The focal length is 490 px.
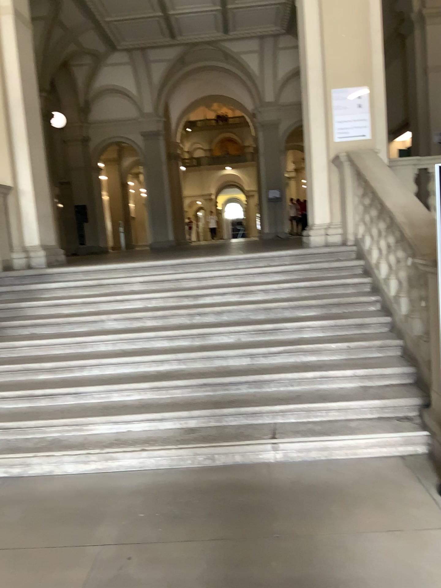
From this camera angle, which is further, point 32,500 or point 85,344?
point 85,344

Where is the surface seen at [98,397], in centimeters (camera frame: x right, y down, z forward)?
(-95, 86, 386)

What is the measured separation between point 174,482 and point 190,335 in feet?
5.36

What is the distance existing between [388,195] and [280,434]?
7.44 ft

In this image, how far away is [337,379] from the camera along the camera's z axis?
3.82 m

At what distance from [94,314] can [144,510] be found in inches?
97.7

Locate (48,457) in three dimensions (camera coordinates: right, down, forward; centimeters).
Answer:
(-122, 120, 348)

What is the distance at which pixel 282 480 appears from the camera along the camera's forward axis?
306 cm

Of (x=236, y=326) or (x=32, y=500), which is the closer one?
(x=32, y=500)

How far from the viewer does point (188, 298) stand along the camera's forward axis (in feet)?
16.4

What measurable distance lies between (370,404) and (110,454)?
1.90 m

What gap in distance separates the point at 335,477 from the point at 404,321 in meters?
1.61

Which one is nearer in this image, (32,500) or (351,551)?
(351,551)

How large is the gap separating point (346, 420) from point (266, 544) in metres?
1.29

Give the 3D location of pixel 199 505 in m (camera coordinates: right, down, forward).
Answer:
(-0.11, 1.26, 2.83)

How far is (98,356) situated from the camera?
4.36 m

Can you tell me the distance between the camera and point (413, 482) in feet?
9.61

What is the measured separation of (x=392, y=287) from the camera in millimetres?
4367

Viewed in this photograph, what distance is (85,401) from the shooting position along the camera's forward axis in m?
3.81

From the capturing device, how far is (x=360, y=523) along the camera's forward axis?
2.54m

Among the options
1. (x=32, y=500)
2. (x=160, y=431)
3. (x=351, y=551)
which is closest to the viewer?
(x=351, y=551)

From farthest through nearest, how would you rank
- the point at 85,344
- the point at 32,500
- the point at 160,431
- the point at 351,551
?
the point at 85,344 → the point at 160,431 → the point at 32,500 → the point at 351,551

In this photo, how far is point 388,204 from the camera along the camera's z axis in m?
4.31
